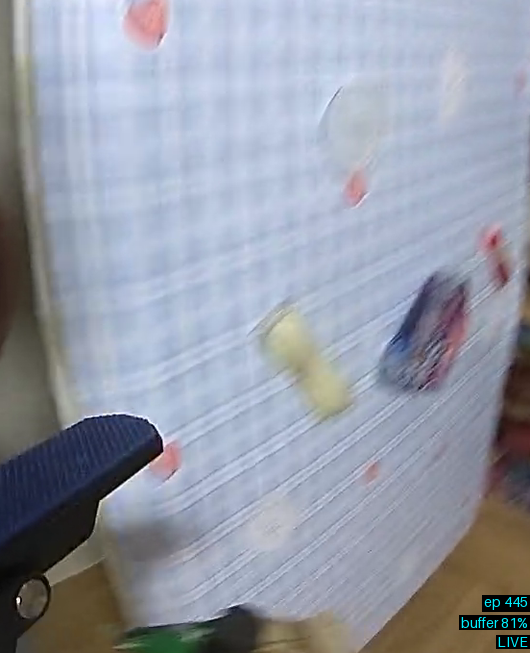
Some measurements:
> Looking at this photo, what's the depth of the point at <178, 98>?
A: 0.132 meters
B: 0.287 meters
B: 0.287 meters
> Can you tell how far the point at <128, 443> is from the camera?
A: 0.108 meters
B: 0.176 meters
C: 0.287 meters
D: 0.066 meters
A: 0.108 meters
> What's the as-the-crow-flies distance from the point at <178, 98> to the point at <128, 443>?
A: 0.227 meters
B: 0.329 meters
A: 0.227 meters
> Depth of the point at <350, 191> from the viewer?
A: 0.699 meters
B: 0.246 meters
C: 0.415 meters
C: 0.415 meters
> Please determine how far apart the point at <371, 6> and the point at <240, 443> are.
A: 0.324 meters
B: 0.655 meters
A: 0.324 meters
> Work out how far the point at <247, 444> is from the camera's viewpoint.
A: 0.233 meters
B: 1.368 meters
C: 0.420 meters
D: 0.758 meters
C: 0.420 meters
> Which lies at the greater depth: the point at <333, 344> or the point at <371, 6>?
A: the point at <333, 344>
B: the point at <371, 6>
A: the point at <333, 344>
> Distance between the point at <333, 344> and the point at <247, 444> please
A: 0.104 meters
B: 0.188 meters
A: 0.104 meters
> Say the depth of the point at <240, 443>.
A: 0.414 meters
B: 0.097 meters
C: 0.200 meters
A: 0.414 meters
